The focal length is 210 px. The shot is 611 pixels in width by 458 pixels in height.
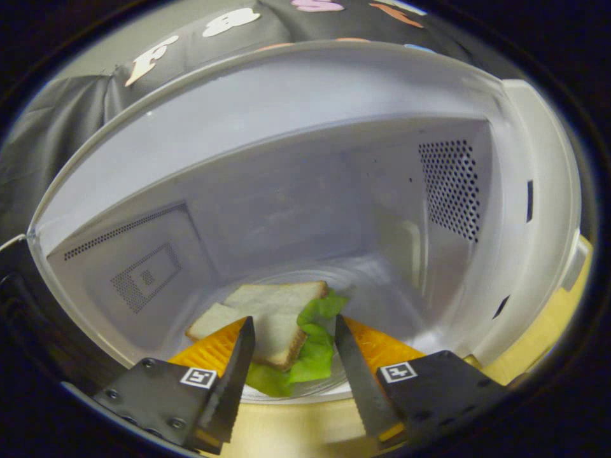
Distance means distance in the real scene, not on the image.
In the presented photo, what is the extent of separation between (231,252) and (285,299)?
216 mm

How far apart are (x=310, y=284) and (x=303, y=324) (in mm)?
61

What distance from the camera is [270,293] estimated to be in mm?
198

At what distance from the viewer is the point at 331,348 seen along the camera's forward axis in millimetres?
125

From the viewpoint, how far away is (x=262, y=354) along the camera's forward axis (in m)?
0.115

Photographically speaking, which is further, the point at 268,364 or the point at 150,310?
the point at 150,310

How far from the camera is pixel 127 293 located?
0.473 ft

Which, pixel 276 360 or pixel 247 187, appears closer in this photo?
pixel 276 360

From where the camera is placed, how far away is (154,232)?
0.235m

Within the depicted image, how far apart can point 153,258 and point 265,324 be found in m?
0.189

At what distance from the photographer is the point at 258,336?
0.437 ft

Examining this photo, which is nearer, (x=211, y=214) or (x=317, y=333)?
(x=317, y=333)

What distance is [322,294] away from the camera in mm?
183

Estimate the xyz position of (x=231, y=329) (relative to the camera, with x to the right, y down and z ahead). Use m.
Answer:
(-0.046, 0.073, 0.109)

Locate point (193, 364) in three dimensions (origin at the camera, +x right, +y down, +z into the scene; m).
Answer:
(-0.049, 0.070, 0.062)

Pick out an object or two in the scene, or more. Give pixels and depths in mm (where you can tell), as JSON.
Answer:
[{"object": "microwave oven", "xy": [296, 114]}, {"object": "glass turntable", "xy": [385, 305]}, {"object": "smaller grille", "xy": [146, 280], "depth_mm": 185}]

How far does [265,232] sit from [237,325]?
246 millimetres

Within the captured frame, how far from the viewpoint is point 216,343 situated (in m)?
0.088
